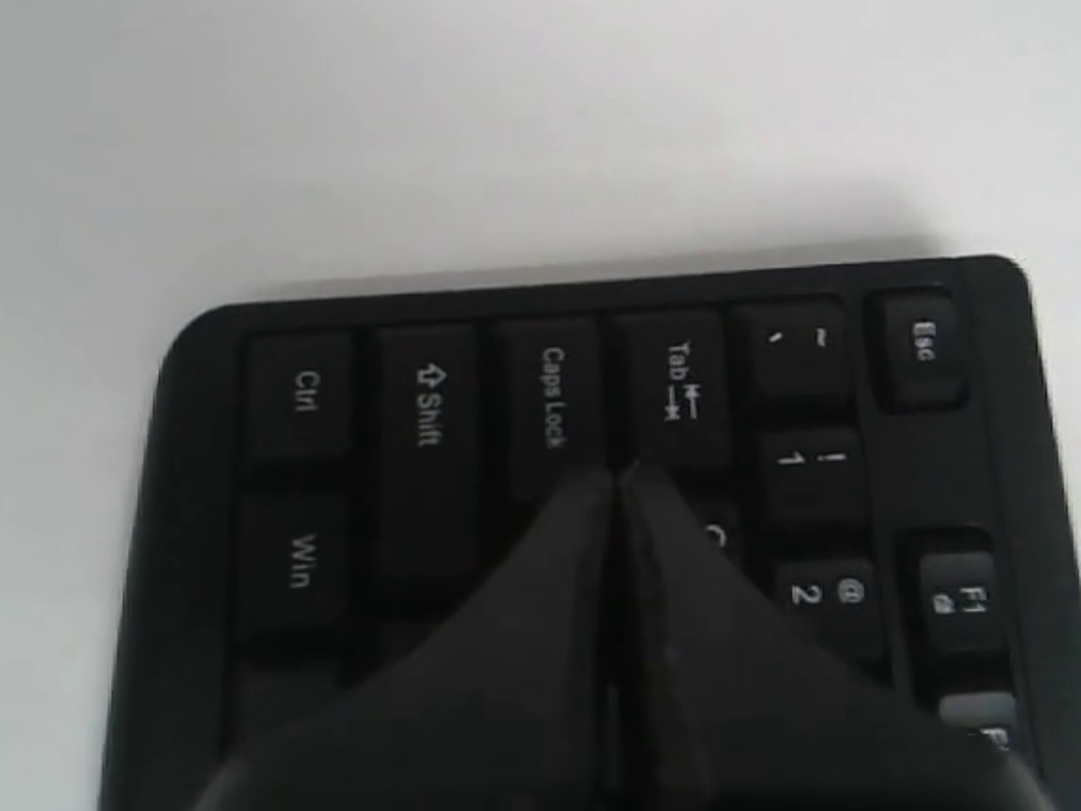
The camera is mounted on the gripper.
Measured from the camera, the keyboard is 14 cm away.
